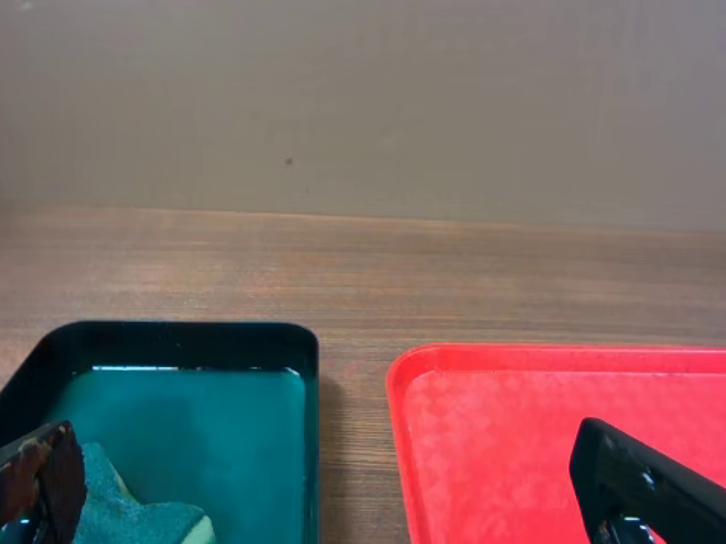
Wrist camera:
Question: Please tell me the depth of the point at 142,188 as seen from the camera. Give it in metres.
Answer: 0.59

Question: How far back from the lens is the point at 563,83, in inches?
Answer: 21

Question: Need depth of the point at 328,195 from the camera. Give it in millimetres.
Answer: 597

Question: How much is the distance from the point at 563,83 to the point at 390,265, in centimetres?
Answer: 27

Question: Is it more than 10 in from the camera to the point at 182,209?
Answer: yes

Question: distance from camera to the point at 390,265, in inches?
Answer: 20

